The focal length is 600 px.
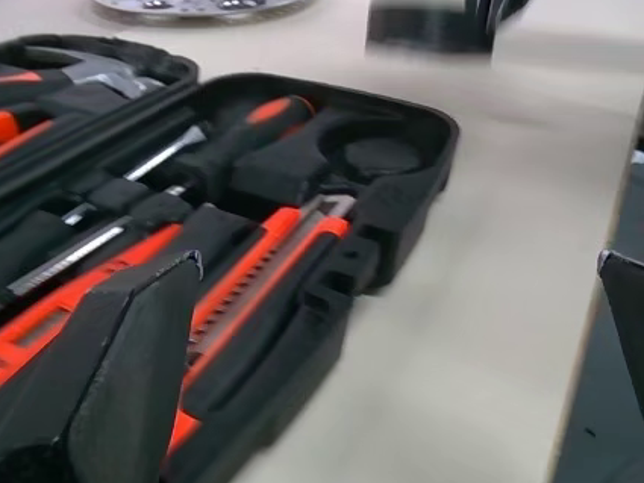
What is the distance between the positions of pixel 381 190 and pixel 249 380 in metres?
0.10

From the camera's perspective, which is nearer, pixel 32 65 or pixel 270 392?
pixel 270 392

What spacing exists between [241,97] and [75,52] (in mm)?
119

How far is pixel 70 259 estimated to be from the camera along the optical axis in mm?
205

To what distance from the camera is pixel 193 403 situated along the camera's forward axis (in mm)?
152

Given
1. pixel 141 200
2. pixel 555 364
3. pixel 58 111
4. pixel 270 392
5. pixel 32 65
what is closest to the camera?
pixel 270 392

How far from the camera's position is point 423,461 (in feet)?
0.52

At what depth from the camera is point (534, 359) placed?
0.611ft

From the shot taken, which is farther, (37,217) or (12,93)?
(12,93)

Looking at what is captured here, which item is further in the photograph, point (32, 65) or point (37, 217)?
point (32, 65)

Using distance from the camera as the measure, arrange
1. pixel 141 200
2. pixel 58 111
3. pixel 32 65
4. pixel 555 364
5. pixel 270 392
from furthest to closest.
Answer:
1. pixel 32 65
2. pixel 58 111
3. pixel 141 200
4. pixel 555 364
5. pixel 270 392

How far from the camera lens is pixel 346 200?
0.771 ft

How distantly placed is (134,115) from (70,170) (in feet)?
0.16

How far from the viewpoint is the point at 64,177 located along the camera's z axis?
246mm

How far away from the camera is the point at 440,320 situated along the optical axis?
0.20m

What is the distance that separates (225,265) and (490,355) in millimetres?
91

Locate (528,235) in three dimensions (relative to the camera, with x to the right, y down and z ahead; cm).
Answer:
(8.4, -0.3, 24.2)

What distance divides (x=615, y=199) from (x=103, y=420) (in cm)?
25.3

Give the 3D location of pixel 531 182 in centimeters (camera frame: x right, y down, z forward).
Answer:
(9.8, -2.8, 27.6)

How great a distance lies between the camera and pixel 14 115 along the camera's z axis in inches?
11.35

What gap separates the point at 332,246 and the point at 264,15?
1.158ft

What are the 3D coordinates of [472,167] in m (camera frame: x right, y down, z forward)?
(0.073, -0.036, 0.288)

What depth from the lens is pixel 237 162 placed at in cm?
25.2
